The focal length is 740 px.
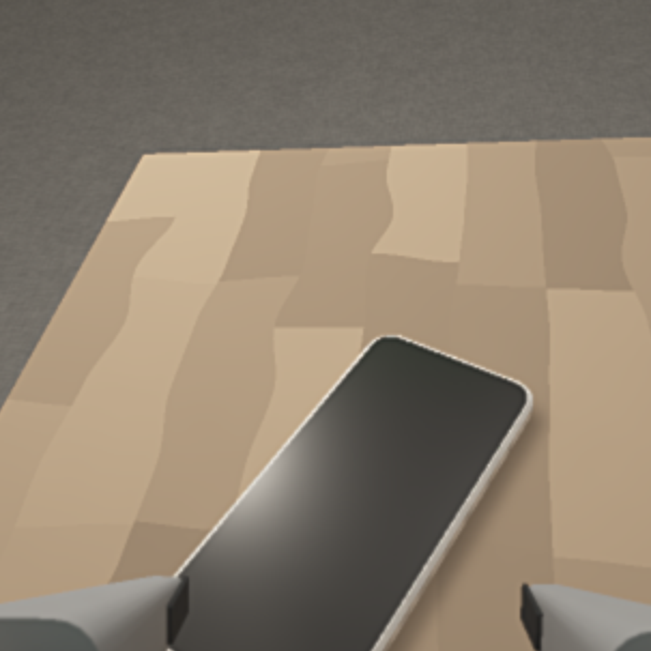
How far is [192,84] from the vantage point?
6.303 feet

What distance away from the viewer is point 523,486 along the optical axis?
24.9 cm

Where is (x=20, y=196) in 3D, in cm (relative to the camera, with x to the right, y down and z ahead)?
(-65.8, -27.7, 164.9)

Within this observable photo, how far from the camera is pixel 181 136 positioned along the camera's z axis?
1741 mm

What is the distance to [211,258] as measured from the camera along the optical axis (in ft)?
1.196

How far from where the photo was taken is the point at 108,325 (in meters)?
0.340

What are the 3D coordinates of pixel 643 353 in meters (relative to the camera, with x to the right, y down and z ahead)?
(0.125, 0.011, 0.283)

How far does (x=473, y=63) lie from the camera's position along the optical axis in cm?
180.4

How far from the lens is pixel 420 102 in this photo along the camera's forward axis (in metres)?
1.707

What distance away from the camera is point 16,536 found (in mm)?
266
